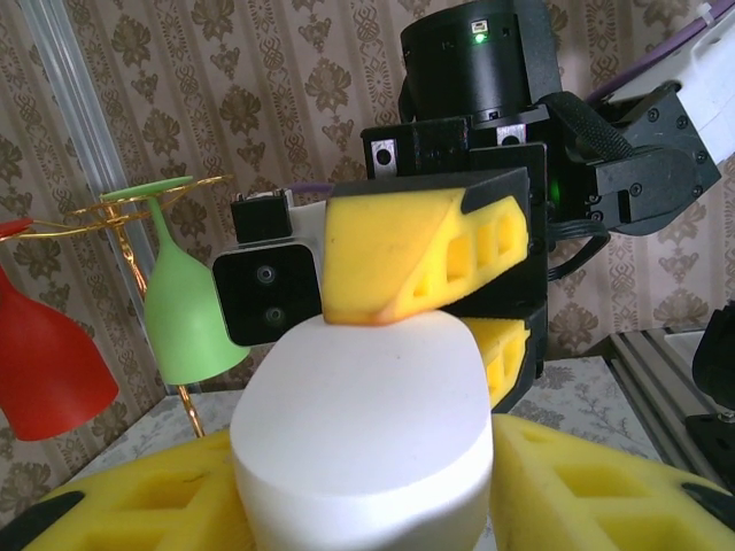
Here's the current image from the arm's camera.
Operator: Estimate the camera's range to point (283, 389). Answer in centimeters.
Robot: 7.0 cm
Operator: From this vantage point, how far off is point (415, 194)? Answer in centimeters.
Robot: 10.3 cm
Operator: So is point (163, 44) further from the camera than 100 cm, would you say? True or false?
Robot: false
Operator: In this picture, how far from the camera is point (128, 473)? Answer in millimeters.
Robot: 66 mm
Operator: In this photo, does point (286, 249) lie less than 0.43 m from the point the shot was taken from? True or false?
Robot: true
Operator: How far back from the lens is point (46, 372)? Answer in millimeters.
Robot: 357 mm
